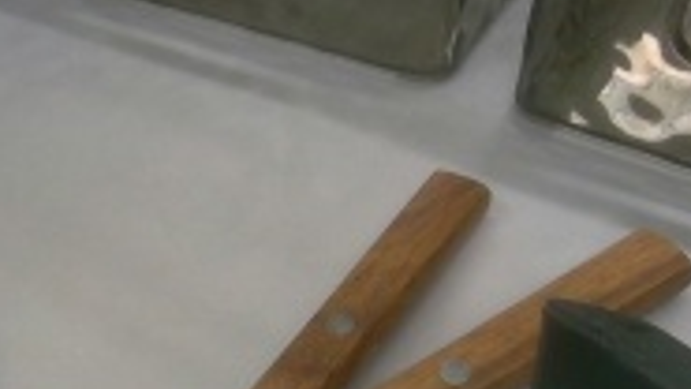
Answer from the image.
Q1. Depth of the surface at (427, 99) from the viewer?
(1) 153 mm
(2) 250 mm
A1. 2

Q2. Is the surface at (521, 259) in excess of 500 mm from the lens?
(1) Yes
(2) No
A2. 2

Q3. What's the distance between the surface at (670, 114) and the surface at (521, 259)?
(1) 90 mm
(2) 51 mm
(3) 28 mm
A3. 2

